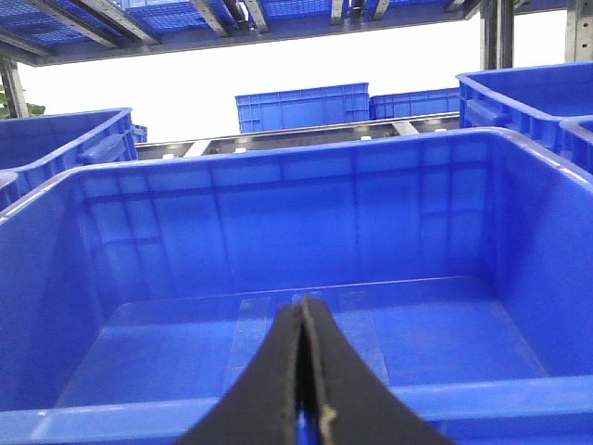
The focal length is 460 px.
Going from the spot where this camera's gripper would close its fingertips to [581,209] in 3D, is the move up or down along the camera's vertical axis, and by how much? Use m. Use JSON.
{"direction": "up", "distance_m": 0.033}

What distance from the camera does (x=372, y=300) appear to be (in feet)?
1.543

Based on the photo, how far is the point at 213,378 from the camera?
0.397 m

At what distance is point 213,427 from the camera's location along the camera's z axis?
0.214ft

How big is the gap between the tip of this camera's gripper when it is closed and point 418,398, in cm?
6.5

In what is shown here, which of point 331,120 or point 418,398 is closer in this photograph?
point 418,398

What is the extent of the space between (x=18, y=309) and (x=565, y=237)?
15.89 inches

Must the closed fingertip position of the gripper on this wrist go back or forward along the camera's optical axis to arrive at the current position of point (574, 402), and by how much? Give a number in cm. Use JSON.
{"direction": "forward", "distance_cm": 3.1}

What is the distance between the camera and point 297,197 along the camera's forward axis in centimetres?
45.4

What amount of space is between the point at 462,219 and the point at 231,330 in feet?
0.844

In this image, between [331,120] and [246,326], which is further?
[331,120]

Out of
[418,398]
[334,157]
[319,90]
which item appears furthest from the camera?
[319,90]

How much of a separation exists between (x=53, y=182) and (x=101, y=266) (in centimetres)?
10.4

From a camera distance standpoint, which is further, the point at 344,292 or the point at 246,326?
the point at 344,292

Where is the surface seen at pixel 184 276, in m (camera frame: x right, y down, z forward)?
(-0.118, 0.070, 0.496)

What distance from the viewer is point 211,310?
48.4 centimetres

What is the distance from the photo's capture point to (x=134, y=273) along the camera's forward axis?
0.495 meters

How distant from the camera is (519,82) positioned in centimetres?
73.6

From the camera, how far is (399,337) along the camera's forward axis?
41.8 centimetres

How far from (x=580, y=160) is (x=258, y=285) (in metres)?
0.334

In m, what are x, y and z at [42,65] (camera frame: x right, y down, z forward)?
(-1.091, -0.636, 1.997)

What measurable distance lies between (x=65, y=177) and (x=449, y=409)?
400mm

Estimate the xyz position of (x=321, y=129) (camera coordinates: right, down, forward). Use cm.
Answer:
(6.7, -20.3, 112.1)

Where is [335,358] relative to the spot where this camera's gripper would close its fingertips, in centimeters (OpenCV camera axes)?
(0.5, -0.5, -3.1)

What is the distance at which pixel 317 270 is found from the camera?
0.489 meters

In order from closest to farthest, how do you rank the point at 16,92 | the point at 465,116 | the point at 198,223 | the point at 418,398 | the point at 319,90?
the point at 418,398, the point at 198,223, the point at 465,116, the point at 319,90, the point at 16,92

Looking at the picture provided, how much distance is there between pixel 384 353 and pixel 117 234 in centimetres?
29.1
